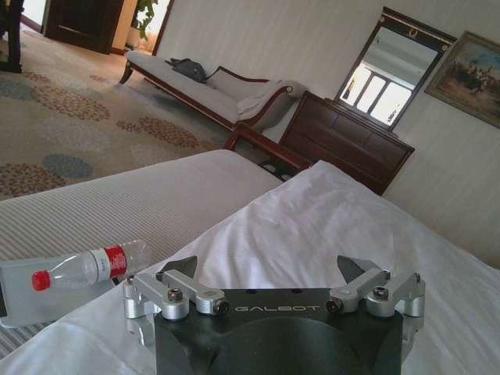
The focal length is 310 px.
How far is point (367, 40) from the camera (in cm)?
316.2
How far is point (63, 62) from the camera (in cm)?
314.8
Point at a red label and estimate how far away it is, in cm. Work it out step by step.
Pixel: (115, 253)
Edge pixels: (113, 246), (119, 274)
Size in the image = √((119 - 113)² + (274 - 246)²) = 29 px
Real size ≈ 5.7 cm
Depth = focal length × real size / size in the image = 310 × 5.7 / 29 = 60.9 cm
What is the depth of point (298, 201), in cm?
101.2
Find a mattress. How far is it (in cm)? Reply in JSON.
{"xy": [164, 203], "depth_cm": 96.2}
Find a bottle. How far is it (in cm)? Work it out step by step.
Pixel: (86, 269)
Edge pixels: (87, 251), (95, 283)
Size in the image = √((95 - 87)² + (283 - 251)²) = 33 px
Real size ≈ 6.1 cm
Depth = focal length × real size / size in the image = 310 × 6.1 / 33 = 57.3 cm
